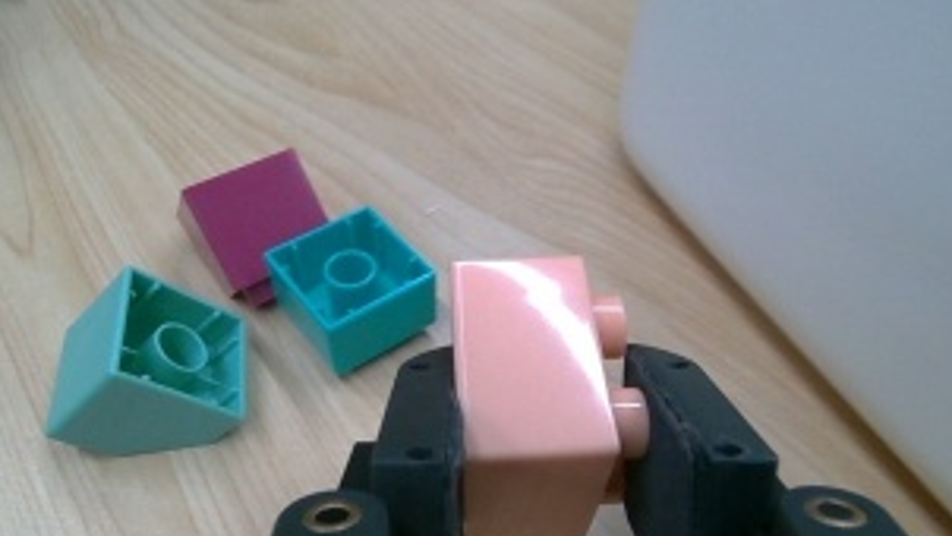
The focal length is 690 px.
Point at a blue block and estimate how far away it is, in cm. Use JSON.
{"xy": [152, 373], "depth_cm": 15.3}
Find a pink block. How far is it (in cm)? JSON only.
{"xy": [253, 206], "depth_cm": 17.8}
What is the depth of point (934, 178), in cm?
12.5
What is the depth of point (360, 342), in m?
0.170
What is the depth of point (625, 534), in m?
0.155
